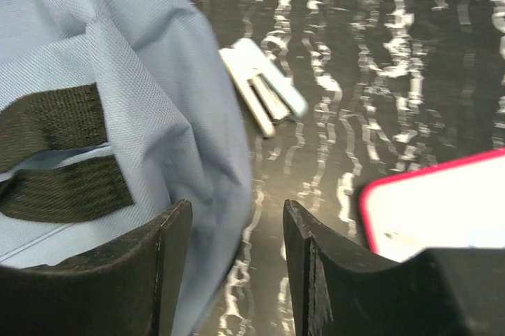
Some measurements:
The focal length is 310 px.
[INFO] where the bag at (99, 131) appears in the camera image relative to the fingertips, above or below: Above
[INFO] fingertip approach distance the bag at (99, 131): 7.1 cm
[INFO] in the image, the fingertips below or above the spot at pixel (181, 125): Below
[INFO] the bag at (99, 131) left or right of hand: Left
